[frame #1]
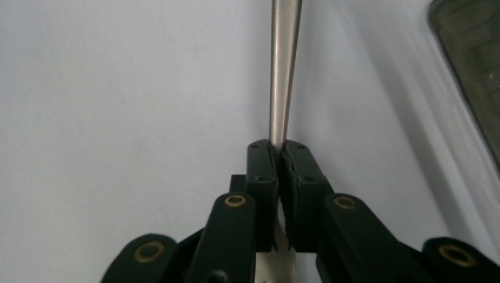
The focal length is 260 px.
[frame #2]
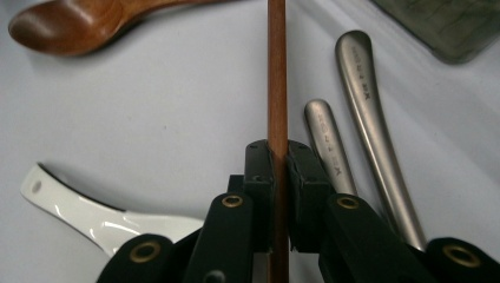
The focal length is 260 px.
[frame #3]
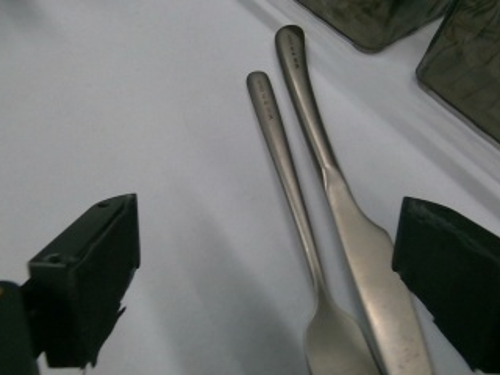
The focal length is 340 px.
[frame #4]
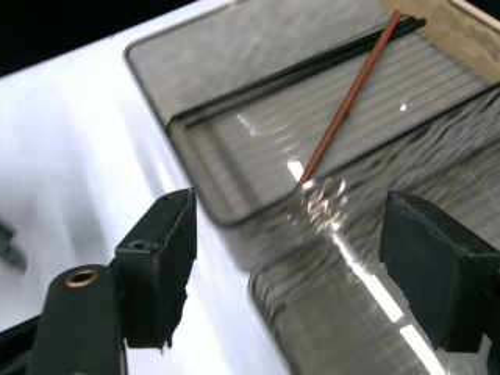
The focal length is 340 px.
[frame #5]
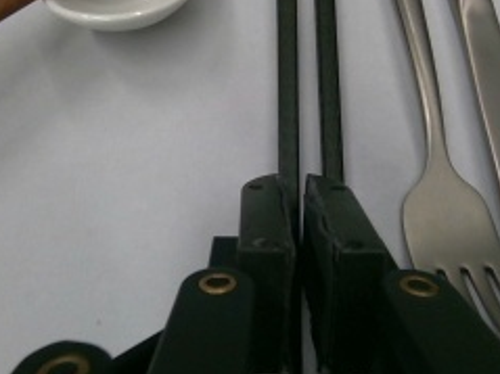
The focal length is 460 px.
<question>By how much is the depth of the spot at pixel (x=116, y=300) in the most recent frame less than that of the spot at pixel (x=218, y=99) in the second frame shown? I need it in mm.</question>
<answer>27mm</answer>
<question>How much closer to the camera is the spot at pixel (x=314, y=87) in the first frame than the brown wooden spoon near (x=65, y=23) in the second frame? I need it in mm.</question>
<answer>29mm</answer>
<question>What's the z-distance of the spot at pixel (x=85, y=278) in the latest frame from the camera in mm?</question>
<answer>110mm</answer>
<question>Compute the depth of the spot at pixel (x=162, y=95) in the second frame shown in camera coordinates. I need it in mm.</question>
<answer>141mm</answer>
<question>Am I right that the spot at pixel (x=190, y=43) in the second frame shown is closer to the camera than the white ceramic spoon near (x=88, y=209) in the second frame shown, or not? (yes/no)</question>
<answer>no</answer>
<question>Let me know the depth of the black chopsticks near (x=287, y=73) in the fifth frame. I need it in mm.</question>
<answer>128mm</answer>
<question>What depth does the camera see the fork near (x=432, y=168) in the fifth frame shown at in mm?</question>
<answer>118mm</answer>
